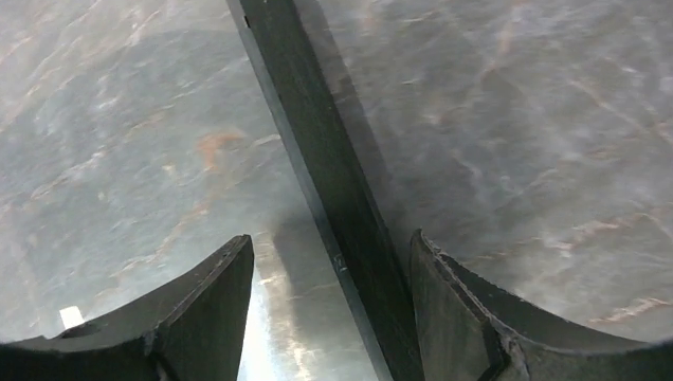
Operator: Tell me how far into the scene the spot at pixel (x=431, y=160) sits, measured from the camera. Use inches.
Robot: Around 6.0in
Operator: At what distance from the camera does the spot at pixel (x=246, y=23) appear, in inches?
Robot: Around 6.6in
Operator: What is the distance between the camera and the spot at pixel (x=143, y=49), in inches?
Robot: Around 7.0in
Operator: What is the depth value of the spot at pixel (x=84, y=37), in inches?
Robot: Around 7.2in
